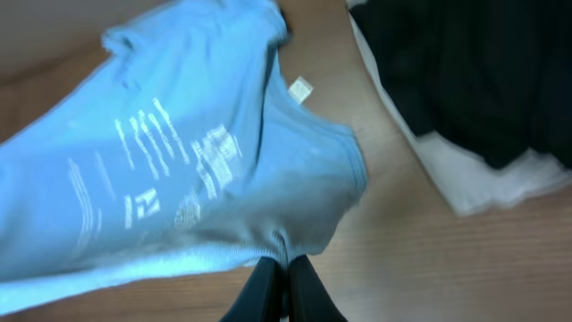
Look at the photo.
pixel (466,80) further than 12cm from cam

Yes

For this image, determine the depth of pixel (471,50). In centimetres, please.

19.6cm

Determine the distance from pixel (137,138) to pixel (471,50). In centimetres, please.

40.4cm

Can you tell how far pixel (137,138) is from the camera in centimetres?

41.4cm

